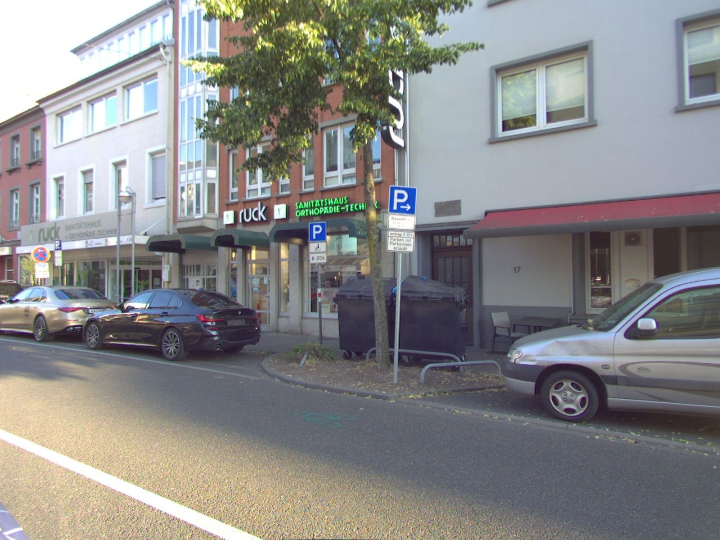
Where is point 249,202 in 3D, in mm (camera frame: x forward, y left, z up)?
(13850, 3475, 2061)

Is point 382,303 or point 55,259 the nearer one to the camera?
point 382,303

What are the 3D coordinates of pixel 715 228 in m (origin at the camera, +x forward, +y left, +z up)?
(8.19, -6.15, 0.69)

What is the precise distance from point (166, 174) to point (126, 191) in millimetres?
2721

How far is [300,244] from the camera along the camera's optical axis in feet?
41.2

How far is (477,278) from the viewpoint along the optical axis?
1036cm

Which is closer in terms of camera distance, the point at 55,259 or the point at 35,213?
the point at 55,259

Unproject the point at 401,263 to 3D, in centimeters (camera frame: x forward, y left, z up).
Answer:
(1123, -102, 17)

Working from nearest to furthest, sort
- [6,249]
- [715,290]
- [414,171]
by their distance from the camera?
[715,290] < [414,171] < [6,249]

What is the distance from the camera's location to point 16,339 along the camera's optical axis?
12.2m

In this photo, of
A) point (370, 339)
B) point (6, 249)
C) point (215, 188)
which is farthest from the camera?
point (6, 249)

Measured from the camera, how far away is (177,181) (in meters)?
15.2

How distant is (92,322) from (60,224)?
31.6ft

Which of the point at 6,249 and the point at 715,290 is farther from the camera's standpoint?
the point at 6,249

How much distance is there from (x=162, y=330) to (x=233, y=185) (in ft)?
23.1

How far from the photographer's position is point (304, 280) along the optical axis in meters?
13.0

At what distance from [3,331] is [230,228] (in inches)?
290

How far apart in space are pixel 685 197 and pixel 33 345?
573 inches

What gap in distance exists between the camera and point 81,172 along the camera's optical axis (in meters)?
19.0

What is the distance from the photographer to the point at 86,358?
8.79 meters

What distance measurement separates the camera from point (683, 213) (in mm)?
6902

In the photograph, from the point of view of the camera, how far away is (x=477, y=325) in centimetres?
1032

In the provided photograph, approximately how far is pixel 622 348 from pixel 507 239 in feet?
17.4
